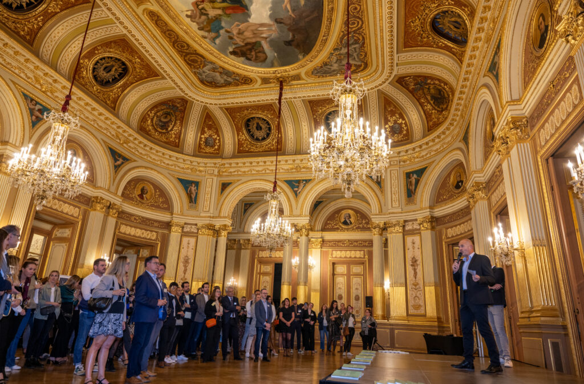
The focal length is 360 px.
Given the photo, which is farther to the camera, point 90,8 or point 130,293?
point 90,8

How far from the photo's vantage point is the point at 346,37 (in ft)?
35.4

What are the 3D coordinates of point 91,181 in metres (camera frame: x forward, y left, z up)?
(12.32, 6.81, 0.37)

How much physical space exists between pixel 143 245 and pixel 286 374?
10795 millimetres

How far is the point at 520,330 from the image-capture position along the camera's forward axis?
6.66 meters

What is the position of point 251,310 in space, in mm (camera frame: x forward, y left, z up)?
(7906, 877, -2588)

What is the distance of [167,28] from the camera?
10.6 metres

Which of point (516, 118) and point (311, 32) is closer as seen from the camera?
point (516, 118)

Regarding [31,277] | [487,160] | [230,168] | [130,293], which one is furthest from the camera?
[230,168]

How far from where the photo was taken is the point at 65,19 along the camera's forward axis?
10.0 metres

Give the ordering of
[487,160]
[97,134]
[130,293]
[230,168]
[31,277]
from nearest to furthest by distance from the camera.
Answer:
[31,277], [130,293], [487,160], [97,134], [230,168]

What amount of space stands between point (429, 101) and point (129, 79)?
1048 cm

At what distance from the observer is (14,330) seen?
15.0 feet

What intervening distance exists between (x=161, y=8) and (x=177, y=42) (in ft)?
4.58

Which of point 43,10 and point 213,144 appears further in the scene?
point 213,144

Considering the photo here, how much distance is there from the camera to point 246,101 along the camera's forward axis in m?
14.0

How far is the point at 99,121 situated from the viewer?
488 inches

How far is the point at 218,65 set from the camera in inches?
480

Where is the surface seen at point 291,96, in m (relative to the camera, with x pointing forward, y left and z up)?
(13.52, 0.01, 3.55)

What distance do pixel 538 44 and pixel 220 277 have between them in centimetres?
1229

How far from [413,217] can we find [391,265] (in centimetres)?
191

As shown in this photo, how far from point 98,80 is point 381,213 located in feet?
35.9

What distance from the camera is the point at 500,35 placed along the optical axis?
768 centimetres
